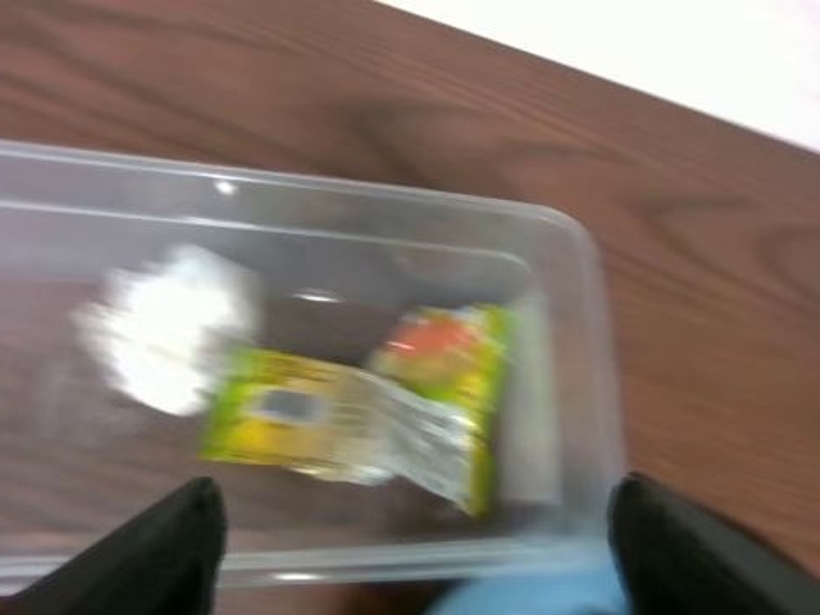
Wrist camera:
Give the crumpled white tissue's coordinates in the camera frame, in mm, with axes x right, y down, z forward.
-113, 8, 250

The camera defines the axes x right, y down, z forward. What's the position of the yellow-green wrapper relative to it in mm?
-25, 43, 254

